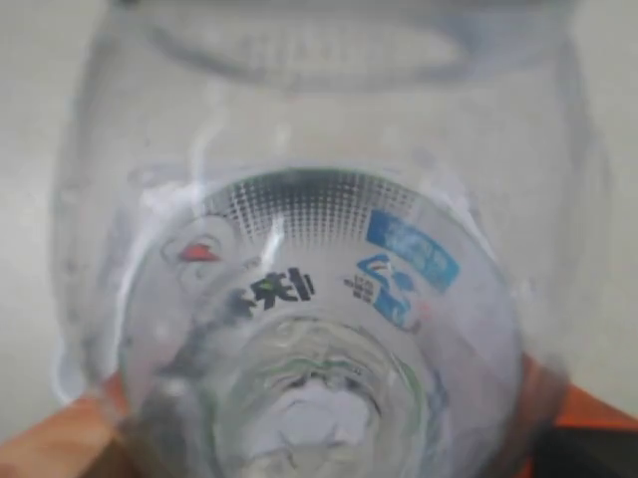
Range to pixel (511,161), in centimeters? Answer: 37.3cm
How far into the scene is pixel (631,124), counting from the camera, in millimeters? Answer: 391mm
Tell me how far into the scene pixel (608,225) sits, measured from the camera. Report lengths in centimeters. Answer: 35.1cm
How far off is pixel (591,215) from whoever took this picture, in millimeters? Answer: 355mm
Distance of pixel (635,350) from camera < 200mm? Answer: No
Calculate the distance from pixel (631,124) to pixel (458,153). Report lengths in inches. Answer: 5.6in
